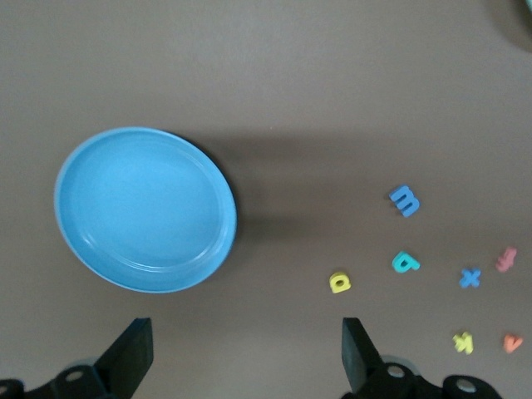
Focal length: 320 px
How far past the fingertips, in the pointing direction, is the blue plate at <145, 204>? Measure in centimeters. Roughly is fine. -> 21 centimeters
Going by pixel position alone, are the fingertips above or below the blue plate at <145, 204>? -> below
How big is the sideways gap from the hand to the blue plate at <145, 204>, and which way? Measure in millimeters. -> left by 134 millimeters
